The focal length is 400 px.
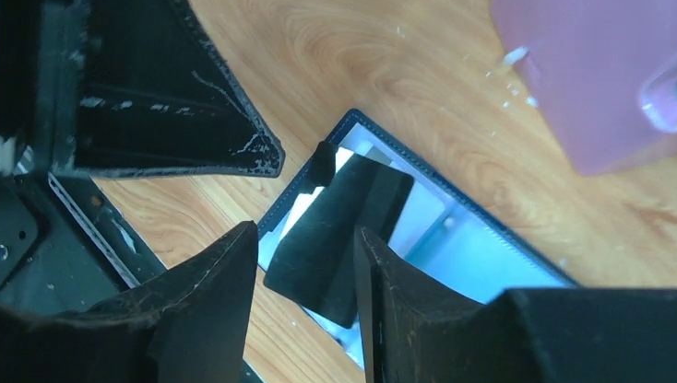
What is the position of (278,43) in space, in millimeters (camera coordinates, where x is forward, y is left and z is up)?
(233, 36, 88)

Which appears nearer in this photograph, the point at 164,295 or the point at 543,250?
the point at 164,295

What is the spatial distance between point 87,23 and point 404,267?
4.02 inches

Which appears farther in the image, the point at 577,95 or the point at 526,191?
the point at 526,191

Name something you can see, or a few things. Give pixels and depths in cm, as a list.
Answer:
- dark card (339, 233): 20.7 cm

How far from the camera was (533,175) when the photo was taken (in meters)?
0.199

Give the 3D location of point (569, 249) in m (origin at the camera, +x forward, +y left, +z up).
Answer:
(0.194, -0.110, -0.027)

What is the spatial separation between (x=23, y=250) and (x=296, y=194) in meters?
0.203

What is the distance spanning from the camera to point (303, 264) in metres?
0.210

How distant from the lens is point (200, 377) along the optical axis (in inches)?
3.06

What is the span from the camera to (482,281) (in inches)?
7.55

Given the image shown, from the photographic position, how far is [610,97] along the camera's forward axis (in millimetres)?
144

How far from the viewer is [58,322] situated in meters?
0.040

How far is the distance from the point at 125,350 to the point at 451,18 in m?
0.215

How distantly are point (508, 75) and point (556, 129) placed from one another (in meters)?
0.036

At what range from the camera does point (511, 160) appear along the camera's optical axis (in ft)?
0.661

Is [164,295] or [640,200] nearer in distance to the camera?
[164,295]

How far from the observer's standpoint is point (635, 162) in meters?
0.178
